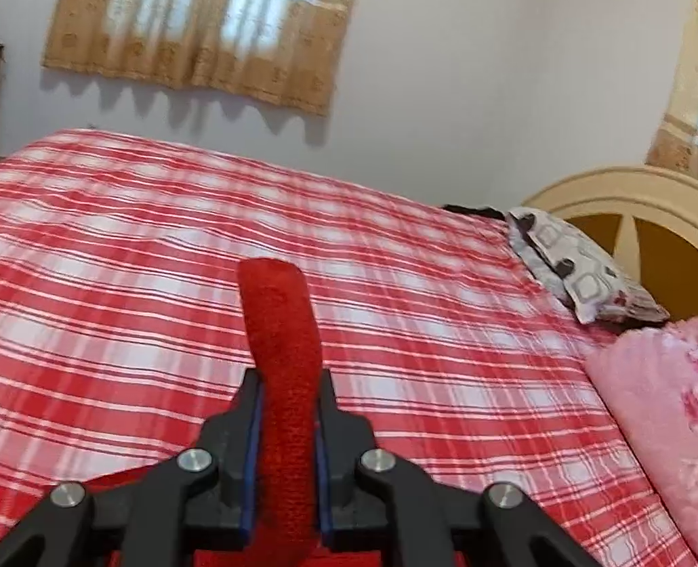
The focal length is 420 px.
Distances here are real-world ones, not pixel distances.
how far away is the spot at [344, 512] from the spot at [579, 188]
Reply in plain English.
174.5 cm or so.
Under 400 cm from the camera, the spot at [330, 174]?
Yes
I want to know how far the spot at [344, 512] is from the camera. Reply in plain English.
6.8 cm.
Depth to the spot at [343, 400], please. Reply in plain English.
Roughly 52.1 cm.
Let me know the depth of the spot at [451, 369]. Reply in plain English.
It's 65.9 cm away.
